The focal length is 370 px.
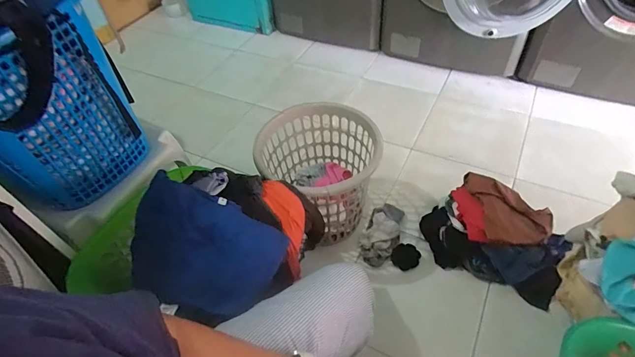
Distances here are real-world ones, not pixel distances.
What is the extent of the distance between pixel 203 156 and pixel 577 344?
1354mm

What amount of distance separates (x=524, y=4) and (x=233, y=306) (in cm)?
163.6

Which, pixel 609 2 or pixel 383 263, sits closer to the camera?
pixel 383 263

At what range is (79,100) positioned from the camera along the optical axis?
0.771m

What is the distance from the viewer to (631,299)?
594 mm

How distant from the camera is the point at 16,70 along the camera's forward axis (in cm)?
64.8

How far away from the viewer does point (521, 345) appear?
98.2 cm

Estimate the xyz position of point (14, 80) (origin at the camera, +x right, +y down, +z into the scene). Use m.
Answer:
(-0.544, -0.175, 0.656)

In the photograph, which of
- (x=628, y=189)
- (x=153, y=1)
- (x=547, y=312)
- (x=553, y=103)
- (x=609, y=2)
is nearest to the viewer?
(x=628, y=189)

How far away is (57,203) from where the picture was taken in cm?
85.5

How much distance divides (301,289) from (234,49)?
68.39 inches

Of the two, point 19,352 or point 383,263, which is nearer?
point 19,352

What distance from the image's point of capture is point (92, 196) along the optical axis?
0.878 m

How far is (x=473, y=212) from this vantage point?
1.095m

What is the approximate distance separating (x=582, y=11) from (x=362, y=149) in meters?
1.050

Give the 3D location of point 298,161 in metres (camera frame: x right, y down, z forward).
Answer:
(-0.068, -0.062, 1.288)

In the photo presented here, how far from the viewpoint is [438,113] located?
1.652 meters

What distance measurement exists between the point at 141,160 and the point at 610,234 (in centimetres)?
103.9

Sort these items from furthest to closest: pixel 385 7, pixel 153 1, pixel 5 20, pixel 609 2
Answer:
pixel 153 1 > pixel 385 7 > pixel 609 2 > pixel 5 20

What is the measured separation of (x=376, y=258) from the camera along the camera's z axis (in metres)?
1.177

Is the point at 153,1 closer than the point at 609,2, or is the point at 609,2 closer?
the point at 609,2

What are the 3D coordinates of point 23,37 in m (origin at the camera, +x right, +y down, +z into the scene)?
(-0.500, -0.240, 0.623)

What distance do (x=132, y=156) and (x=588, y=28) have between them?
1702mm
